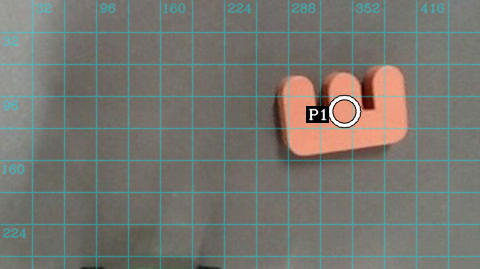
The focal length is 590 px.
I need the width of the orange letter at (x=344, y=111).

Best guess: 2.0 centimeters.

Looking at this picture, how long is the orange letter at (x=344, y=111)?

Looks like 3.3 centimeters.

